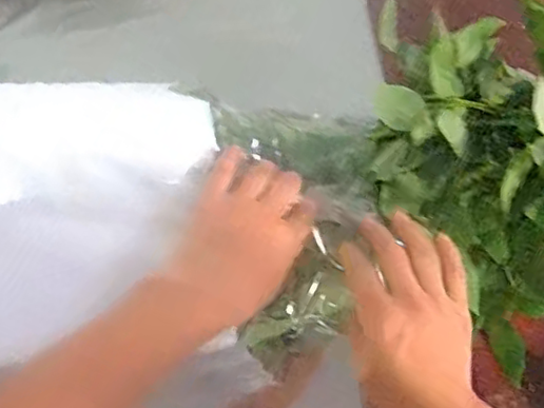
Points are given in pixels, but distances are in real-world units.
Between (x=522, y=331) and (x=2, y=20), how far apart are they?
2.104 feet

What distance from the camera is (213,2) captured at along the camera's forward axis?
763mm

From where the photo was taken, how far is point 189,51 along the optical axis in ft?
2.492

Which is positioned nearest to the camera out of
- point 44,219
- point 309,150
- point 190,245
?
point 190,245

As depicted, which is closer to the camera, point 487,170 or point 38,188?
point 38,188

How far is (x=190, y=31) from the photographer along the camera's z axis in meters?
0.763

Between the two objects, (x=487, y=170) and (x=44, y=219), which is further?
(x=487, y=170)

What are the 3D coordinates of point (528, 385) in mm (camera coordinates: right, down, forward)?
(216, 153, 530)

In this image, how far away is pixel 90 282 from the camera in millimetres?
486

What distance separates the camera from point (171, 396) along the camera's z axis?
72.2cm

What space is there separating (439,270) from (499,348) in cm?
15.3

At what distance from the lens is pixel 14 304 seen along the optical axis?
47.7 centimetres

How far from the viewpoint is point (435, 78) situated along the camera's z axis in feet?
1.748

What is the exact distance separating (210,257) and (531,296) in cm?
26.7

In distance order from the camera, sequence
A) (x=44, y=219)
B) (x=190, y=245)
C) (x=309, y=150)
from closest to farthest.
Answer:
(x=190, y=245) → (x=44, y=219) → (x=309, y=150)

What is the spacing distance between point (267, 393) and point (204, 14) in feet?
1.381

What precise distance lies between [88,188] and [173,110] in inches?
3.44

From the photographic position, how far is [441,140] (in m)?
0.534

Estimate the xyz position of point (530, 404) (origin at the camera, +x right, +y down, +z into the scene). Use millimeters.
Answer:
(217, 168, 527)

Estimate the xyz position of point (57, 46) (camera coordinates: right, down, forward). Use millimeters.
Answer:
(-232, -170, 783)

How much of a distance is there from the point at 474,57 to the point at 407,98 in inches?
2.67

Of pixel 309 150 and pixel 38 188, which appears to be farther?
pixel 309 150

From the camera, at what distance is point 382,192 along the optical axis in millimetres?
533
